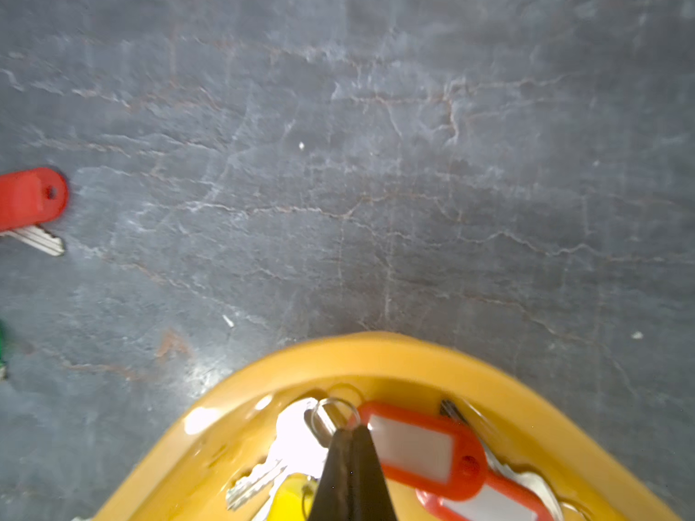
The gripper is lined up with the red-tagged key located at column 19, row 199 once it moves 144 mm to the left and 50 mm up.
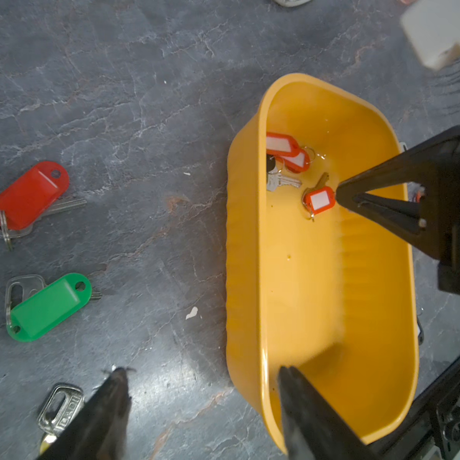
The gripper is lined up with the red-tagged key located at column 26, row 198 once it moves 109 mm to the left and 34 mm up.
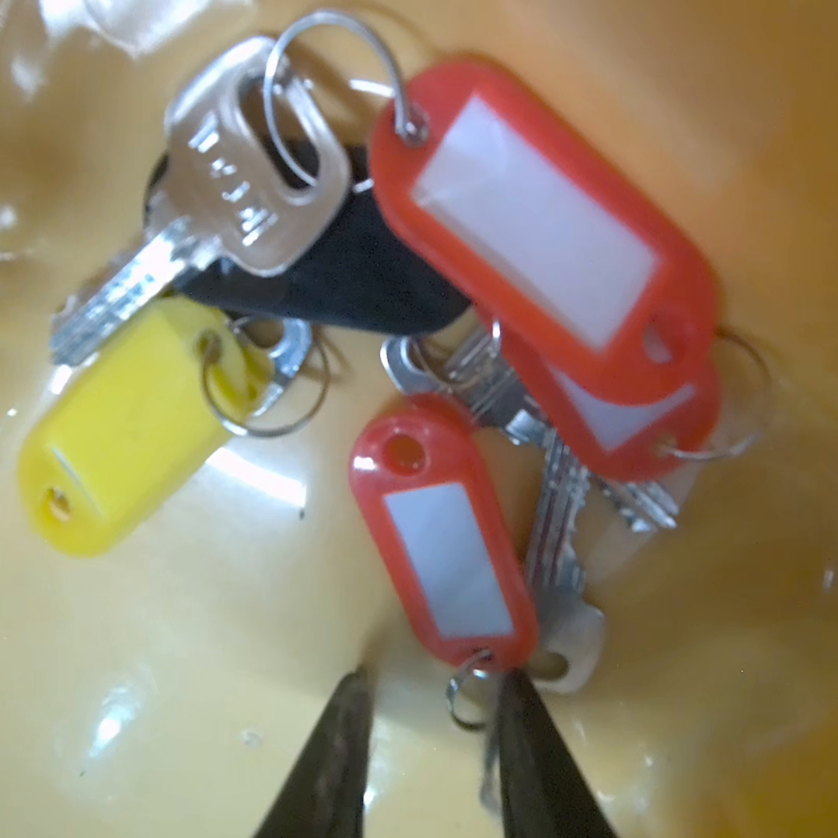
The gripper is lined up with the yellow tag located at column 130, row 434 once it moves 48 mm to the left and 45 mm up.
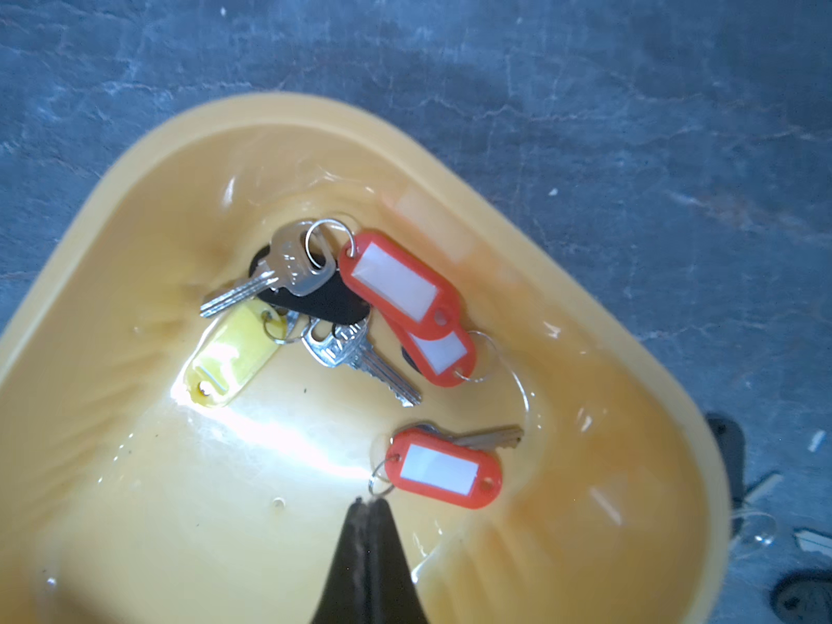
The gripper is lined up with the labelled red tag located at column 442, row 356 once it moves 27 mm to the right and 15 mm up.
